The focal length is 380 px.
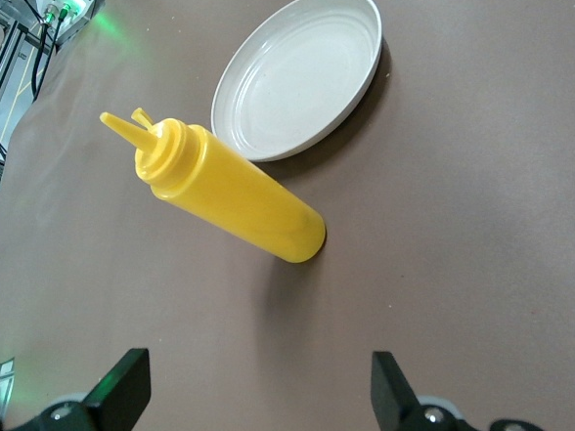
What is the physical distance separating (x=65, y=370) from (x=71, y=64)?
756 millimetres

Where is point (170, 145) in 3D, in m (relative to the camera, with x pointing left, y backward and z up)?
(0.062, -0.201, 0.037)

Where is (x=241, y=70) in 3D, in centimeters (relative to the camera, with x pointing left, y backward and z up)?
(5.3, -43.7, 16.6)

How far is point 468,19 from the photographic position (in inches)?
12.07

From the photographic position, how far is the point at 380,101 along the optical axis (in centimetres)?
32.5

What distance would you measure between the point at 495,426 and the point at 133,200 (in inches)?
18.95

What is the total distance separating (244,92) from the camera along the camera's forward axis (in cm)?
42.9

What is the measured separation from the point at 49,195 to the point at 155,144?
1.906ft

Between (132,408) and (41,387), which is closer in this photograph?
(132,408)

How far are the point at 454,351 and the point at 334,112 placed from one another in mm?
218

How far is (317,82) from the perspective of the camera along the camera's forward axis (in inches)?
14.69

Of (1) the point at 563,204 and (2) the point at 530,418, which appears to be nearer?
(2) the point at 530,418

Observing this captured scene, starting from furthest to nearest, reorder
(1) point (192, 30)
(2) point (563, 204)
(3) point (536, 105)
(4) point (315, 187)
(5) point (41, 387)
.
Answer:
1. (1) point (192, 30)
2. (5) point (41, 387)
3. (4) point (315, 187)
4. (3) point (536, 105)
5. (2) point (563, 204)

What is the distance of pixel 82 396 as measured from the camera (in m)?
0.402

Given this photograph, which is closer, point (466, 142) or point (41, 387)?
point (466, 142)

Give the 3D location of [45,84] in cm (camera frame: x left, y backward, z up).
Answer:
(61.8, -96.5, 33.5)

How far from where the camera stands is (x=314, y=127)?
0.351m

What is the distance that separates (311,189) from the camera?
33.1cm

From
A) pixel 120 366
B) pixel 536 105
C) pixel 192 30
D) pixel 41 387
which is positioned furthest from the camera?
pixel 192 30

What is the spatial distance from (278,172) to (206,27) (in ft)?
1.110

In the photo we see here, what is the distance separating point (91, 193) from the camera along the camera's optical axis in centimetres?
57.7

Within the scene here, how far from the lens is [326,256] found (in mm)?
296

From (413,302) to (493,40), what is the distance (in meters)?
0.208
